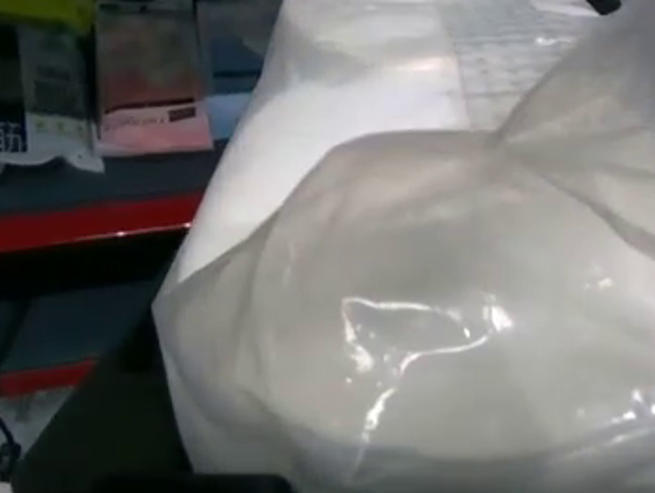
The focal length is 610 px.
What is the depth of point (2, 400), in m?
0.95
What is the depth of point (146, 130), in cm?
63.8
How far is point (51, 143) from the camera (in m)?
0.62
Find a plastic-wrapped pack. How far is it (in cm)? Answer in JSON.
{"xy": [148, 55], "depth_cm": 67.5}
